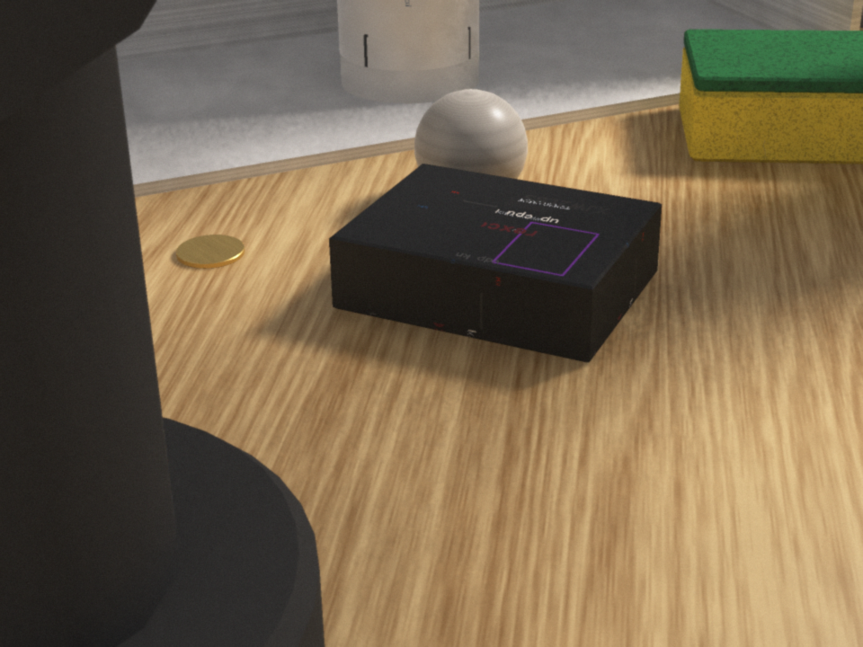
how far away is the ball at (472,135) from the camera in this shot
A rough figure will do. 20 inches
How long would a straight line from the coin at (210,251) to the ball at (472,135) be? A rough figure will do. 4 inches
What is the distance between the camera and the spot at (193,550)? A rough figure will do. 12 inches
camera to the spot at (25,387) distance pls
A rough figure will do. 9 inches
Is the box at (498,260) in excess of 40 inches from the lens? No
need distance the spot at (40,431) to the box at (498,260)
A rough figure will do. 9 inches
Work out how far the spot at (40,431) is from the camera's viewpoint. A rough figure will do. 9 inches
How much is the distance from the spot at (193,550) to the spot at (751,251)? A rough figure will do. 11 inches
